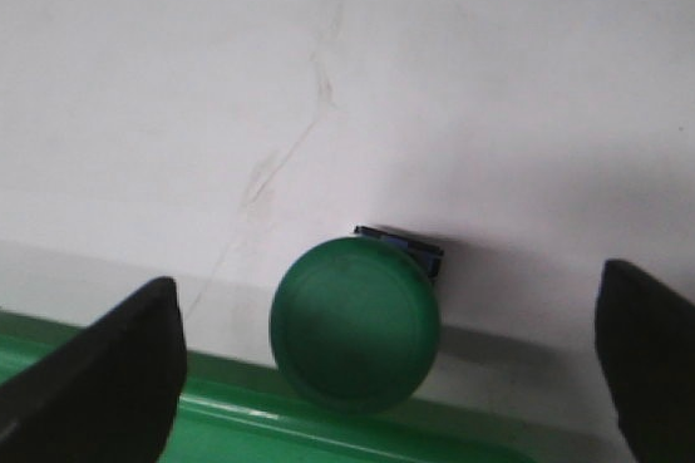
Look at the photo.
The green tray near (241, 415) is positioned to the gripper's left.
According to the wrist camera, the green tray sits relative to the claw's center line at 0.07 m down.
The forward offset of the green button from the gripper's fingertips along the approach axis is 0.02 m.
In this camera frame, the fingers aim at the green button once they move down.
The camera is separated from the green tray by 0.19 m.
